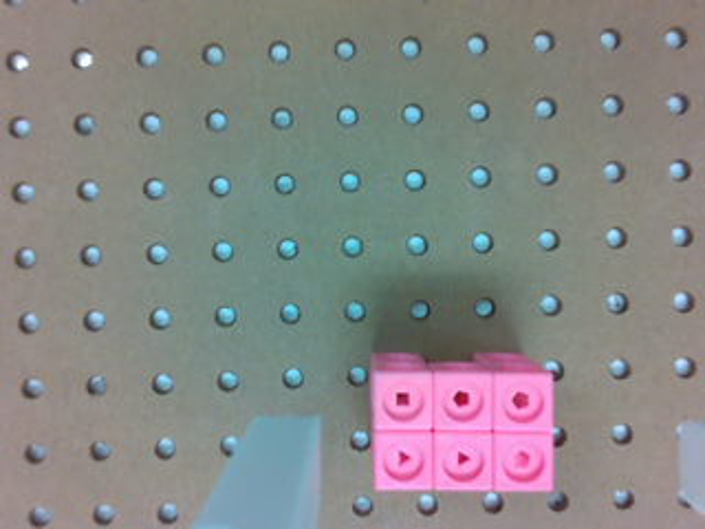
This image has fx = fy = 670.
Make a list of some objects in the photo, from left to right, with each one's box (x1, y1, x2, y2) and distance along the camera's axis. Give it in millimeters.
pink toy block: [370, 355, 432, 430], 230 mm
pink toy block: [372, 432, 434, 489], 226 mm
pink toy block: [430, 361, 494, 432], 229 mm
pink toy block: [434, 432, 494, 492], 226 mm
pink toy block: [494, 432, 553, 492], 228 mm
pink toy block: [494, 364, 553, 432], 228 mm

